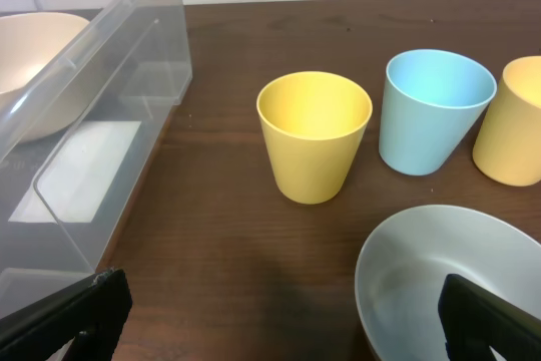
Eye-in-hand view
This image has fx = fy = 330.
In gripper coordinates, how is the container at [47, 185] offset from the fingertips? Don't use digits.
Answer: Left one hundred nineteen millimetres, then up zero millimetres, then forward seventy-five millimetres
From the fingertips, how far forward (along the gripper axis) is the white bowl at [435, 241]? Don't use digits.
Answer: One hundred nine millimetres
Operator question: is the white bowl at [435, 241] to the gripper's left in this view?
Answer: No
